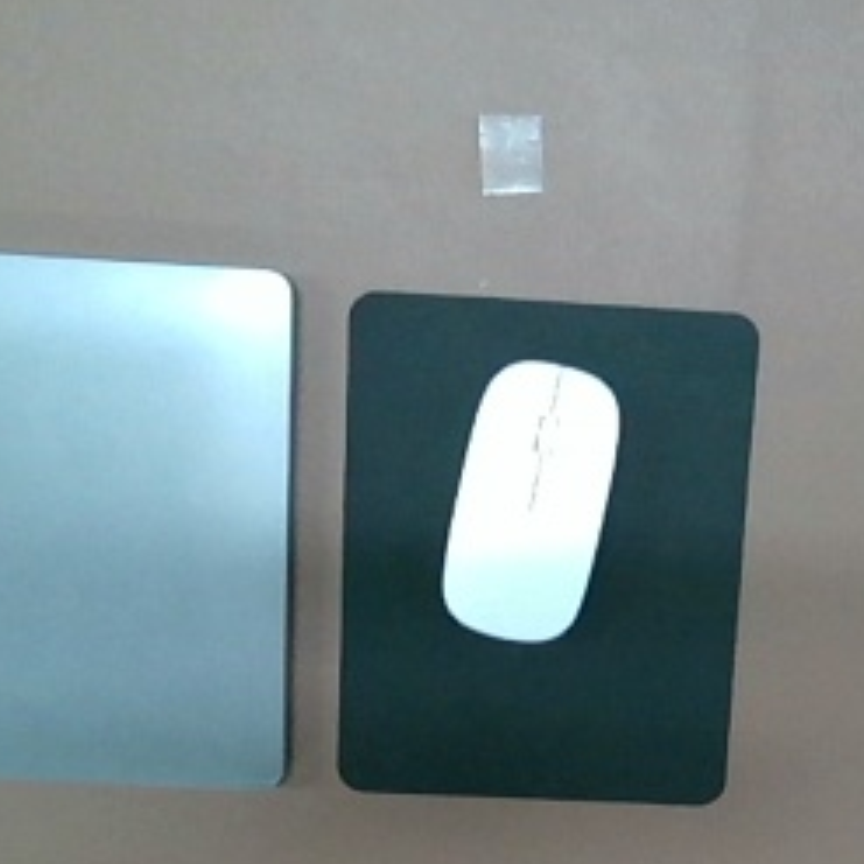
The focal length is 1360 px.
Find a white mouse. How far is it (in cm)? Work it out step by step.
Location: (540, 442)
Edges: (500, 639), (561, 366)
Size in the image = √((561 - 500)² + (639 - 366)²) = 280 px
Physical size ≈ 11.1 cm
Distance from the camera = focal length × physical size / size in the image = 1360 × 11.1 / 280 = 53.9 cm
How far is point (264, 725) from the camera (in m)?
0.558
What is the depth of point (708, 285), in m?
0.540
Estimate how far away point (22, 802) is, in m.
0.565
